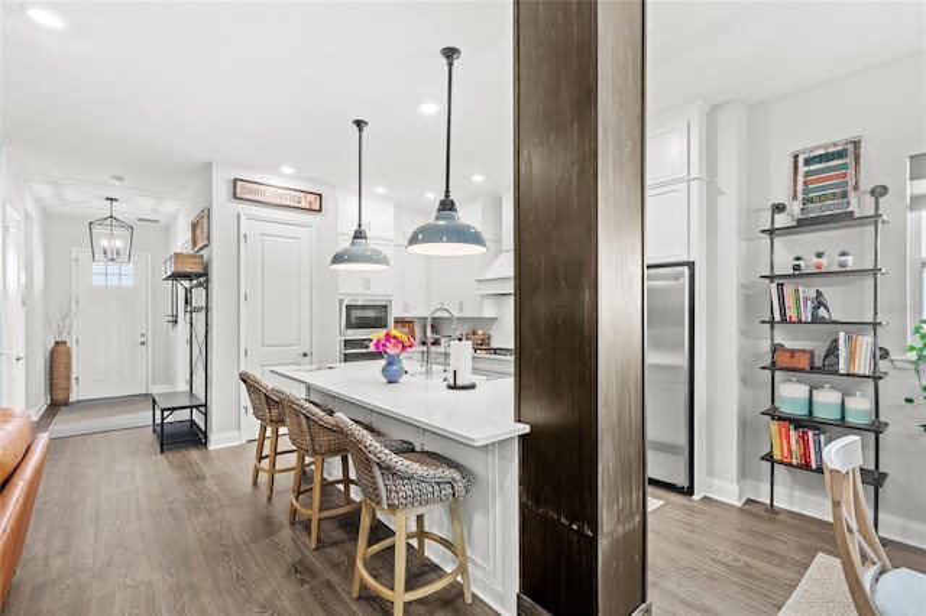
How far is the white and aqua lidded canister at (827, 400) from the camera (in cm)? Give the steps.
Endpoints: (827, 384), (827, 420)
Real size ≈ 22.0 cm
Size in pixels = 420 − 384 = 36 px
Focal length ≈ 460 px
Depth = focal length × real size / size in pixels = 460 × 22.0 / 36 = 281.1 cm
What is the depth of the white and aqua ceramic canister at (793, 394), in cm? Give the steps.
Endpoints: (793, 378), (793, 415)
Real size ≈ 23.5 cm
Size in pixels = 415 − 378 = 37 px
Depth = focal length × real size / size in pixels = 460 × 23.5 / 37 = 292.2 cm
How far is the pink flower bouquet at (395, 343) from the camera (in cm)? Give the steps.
Endpoints: (369, 343), (415, 342)
Real size ≈ 29.2 cm
Size in pixels = √((415 − 369)² + (343 − 342)²) = 46 px
Depth = focal length × real size / size in pixels = 460 × 29.2 / 46 = 292.0 cm
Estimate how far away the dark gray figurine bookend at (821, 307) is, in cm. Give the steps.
Endpoints: (819, 289), (819, 322)
Real size ≈ 20.6 cm
Size in pixels = 322 − 289 = 33 px
Depth = focal length × real size / size in pixels = 460 × 20.6 / 33 = 287.2 cm
